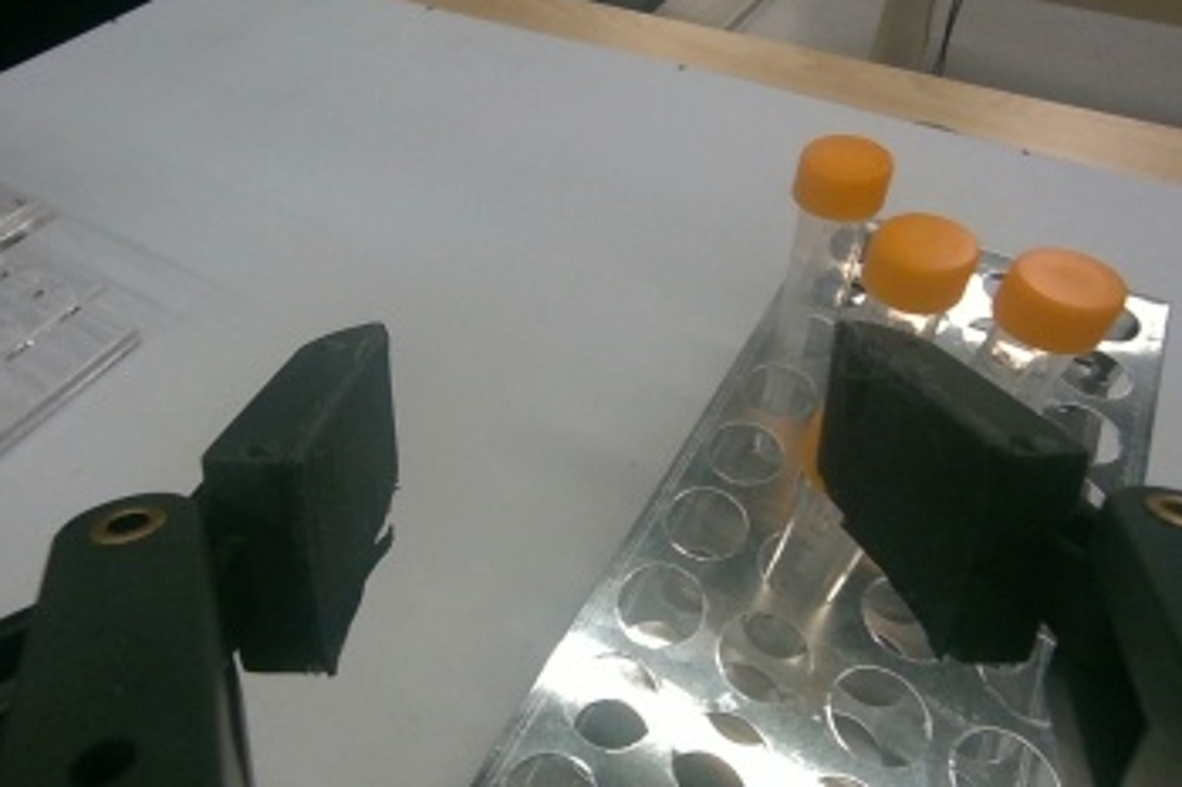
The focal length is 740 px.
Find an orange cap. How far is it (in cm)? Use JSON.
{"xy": [1062, 292], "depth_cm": 13.8}
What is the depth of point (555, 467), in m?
0.270
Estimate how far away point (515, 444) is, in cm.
27.7
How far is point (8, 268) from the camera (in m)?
0.336
